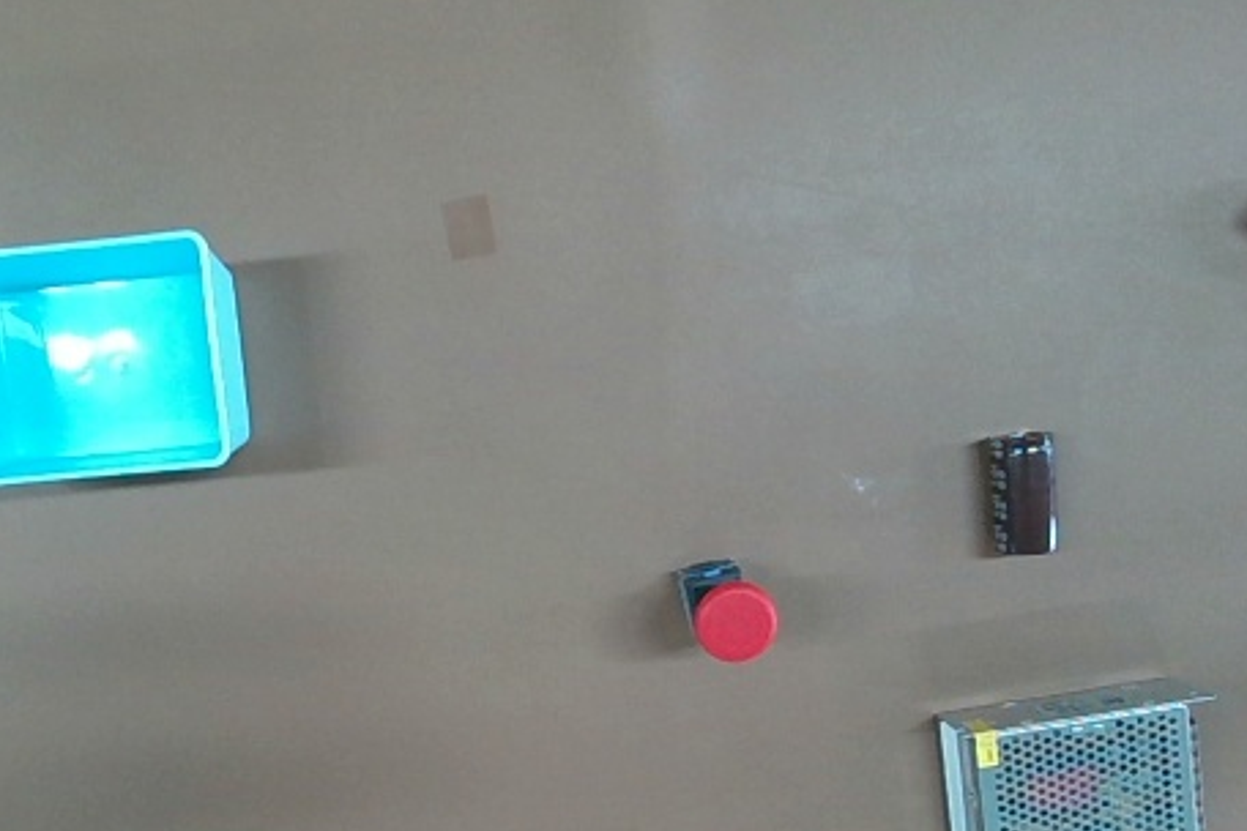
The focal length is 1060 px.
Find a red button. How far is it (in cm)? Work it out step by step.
Pixel: (734, 616)
Opposite edges: (695, 623), (778, 623)
Apparent size = 778 - 695 = 83 px
Actual size: about 3.8 cm
Depth = focal length * actual size / apparent size = 1060 * 3.8 / 83 = 48.5 cm
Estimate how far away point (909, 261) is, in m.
0.540
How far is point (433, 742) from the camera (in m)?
0.587
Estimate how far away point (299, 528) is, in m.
0.570
